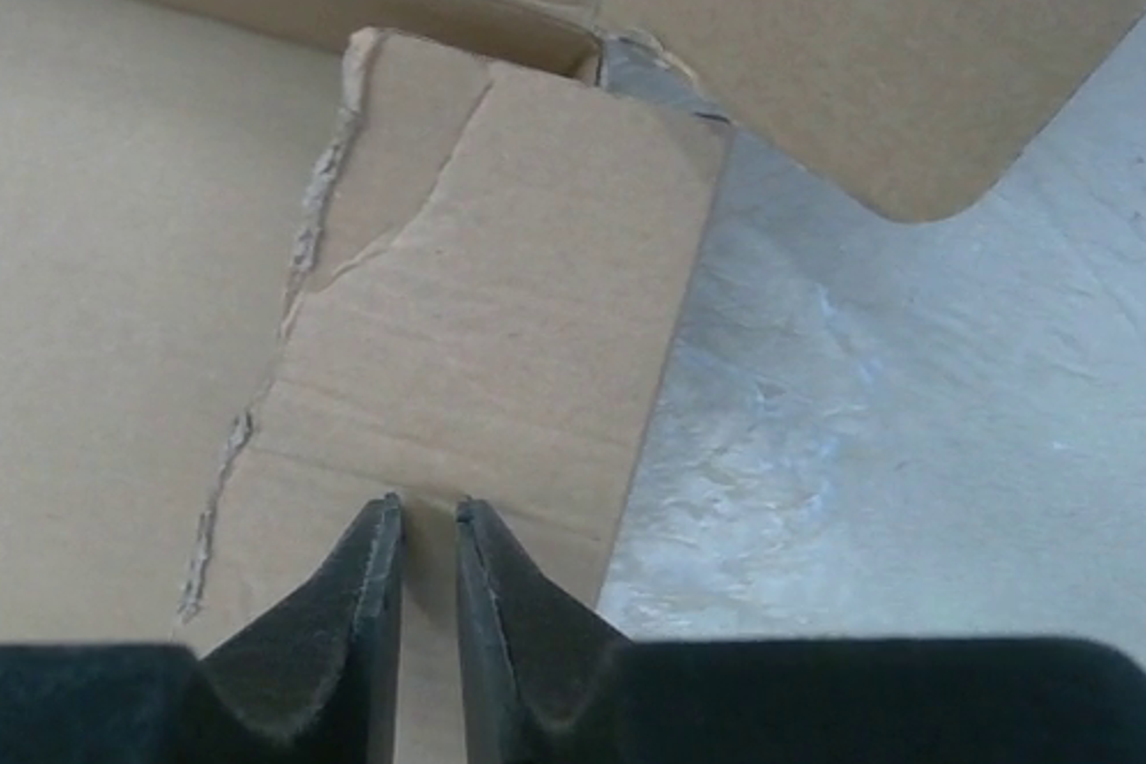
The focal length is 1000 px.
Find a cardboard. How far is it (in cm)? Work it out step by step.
Location: (489, 295)
Edge pixels: (259, 399), (623, 506)
Apparent size = sqrt((623 - 259)^2 + (506 - 399)^2) = 379 px
Actual size: about 5.6 cm
Distance from the camera = focal length * actual size / apparent size = 1000 * 5.6 / 379 = 14.8 cm
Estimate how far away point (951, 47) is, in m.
0.103
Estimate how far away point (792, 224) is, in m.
0.207
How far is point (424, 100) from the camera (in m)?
0.144
